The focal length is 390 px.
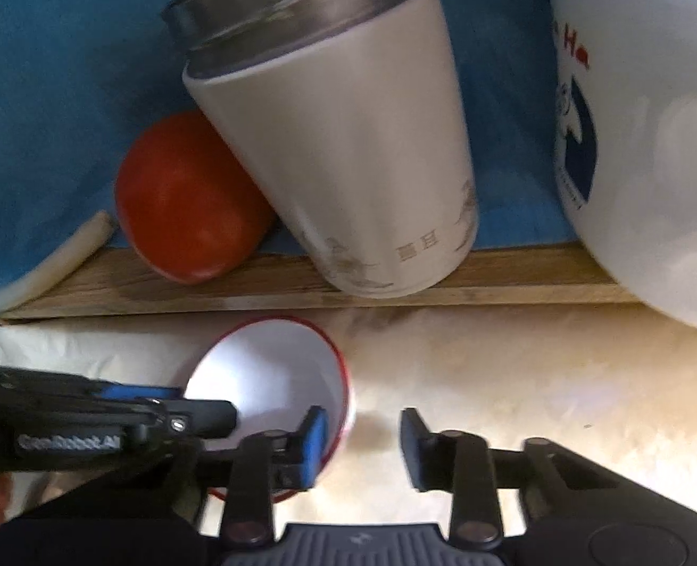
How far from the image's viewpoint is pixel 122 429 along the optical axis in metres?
0.124

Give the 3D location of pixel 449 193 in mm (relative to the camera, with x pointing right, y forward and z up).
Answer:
(29, 111, 26)

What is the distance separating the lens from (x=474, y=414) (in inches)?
6.15

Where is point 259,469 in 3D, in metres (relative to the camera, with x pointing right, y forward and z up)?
(-0.019, 0.075, -0.038)

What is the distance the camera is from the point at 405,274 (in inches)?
4.90

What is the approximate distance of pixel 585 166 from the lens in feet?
0.288

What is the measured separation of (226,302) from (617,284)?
0.150 metres

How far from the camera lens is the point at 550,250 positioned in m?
0.120

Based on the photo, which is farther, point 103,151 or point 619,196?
point 103,151

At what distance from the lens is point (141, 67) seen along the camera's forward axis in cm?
13.3

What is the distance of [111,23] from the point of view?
114 mm

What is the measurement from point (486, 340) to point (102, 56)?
8.22 inches

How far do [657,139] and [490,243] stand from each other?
0.075m

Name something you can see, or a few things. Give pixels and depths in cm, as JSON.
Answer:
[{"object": "white tumbler", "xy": [346, 155], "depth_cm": 9.1}, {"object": "white jug", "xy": [677, 166], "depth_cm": 5.8}, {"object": "red-rimmed white bowl", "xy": [271, 373], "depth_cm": 18.2}, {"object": "pale desk", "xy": [570, 379], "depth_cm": 14.1}]

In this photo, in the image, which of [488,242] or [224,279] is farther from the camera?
[224,279]

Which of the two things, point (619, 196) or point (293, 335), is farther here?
point (293, 335)

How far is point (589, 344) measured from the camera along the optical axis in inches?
5.42

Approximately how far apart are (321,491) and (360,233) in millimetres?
118
